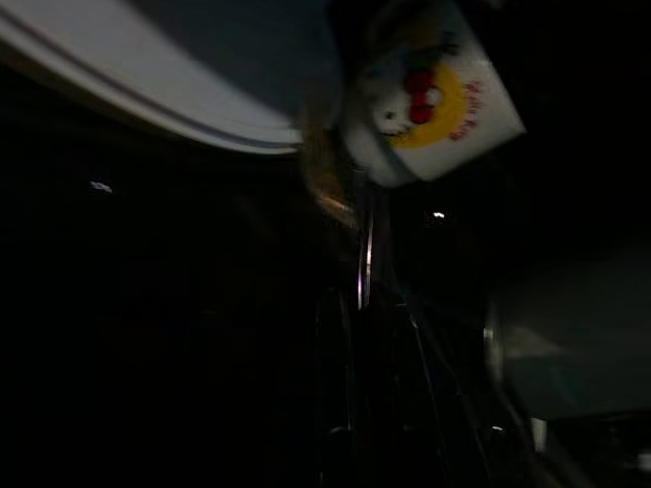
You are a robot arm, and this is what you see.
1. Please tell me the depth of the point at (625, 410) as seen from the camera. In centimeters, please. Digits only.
29.5
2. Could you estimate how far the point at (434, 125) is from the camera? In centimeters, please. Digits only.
23.2
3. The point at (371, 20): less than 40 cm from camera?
yes
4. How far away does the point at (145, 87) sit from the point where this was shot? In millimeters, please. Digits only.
127
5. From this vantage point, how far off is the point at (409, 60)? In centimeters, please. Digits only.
23.3
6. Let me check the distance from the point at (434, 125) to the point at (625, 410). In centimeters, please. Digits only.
24.3
